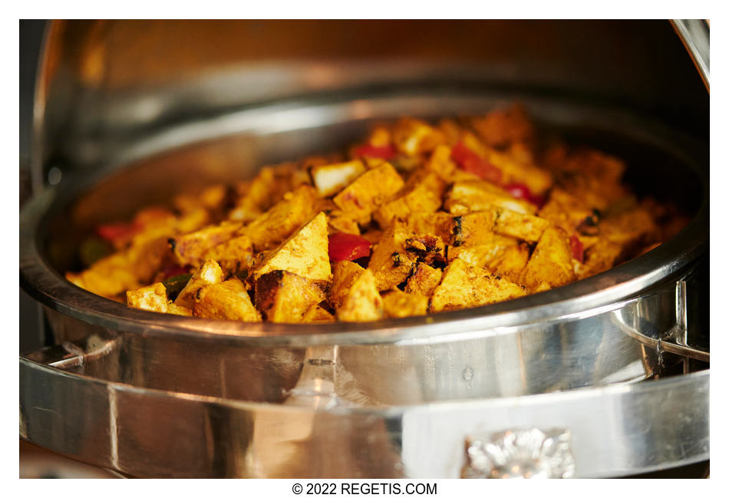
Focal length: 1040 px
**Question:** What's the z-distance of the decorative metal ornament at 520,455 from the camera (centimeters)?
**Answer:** Around 46.4 cm

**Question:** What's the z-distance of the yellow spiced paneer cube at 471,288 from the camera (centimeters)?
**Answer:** Around 50.0 cm

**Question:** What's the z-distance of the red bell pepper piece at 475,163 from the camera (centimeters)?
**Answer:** Around 64.0 cm

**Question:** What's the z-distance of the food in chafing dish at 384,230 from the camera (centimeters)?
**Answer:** Around 56.3 cm

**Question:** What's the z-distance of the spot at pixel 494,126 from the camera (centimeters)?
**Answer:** Around 71.7 cm

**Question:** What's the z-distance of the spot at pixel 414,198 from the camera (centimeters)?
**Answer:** Around 56.2 cm

